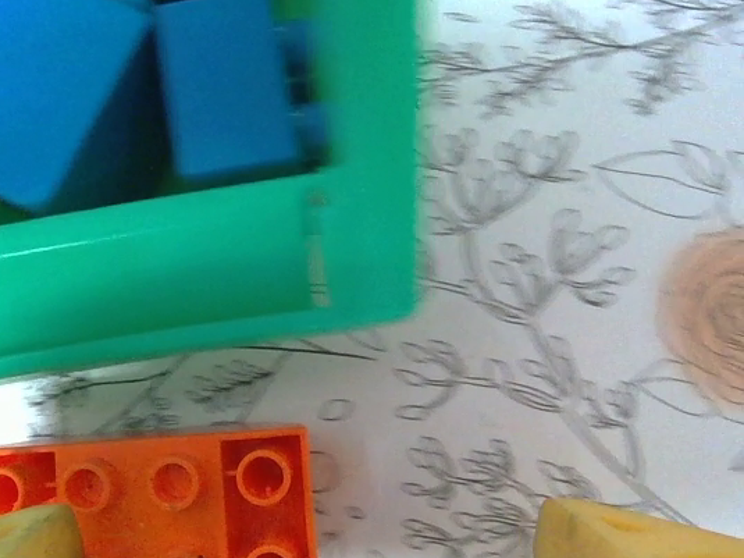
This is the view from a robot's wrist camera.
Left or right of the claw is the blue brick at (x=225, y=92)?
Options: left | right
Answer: left
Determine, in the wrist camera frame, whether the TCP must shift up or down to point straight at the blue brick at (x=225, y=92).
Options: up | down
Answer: up
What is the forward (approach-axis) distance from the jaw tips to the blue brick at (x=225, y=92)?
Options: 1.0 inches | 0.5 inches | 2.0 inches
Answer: 1.0 inches
